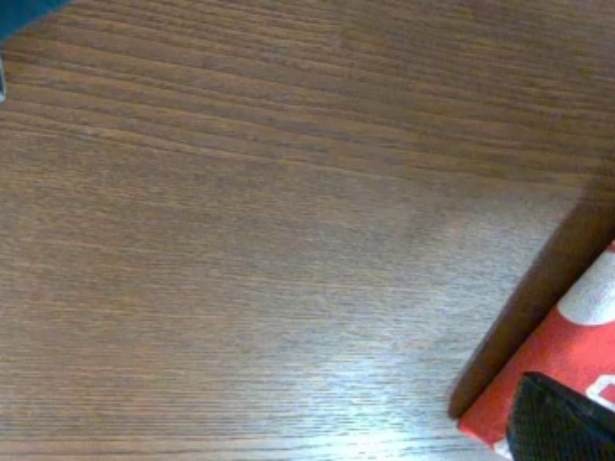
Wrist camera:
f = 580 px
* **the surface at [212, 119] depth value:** 9 in
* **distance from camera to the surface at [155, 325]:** 10 in
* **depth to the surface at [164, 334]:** 10 in
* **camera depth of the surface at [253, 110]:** 10 in
